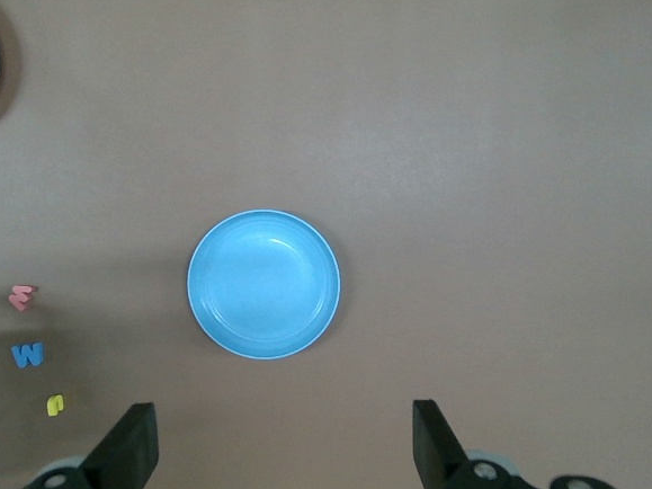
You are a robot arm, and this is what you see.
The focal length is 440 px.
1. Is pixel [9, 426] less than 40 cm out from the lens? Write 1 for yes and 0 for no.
0
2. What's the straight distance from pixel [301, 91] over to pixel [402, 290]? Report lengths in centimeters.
29.6
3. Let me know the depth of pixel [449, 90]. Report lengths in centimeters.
57.4
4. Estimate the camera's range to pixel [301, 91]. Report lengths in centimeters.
56.7
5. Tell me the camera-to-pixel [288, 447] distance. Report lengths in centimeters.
61.3
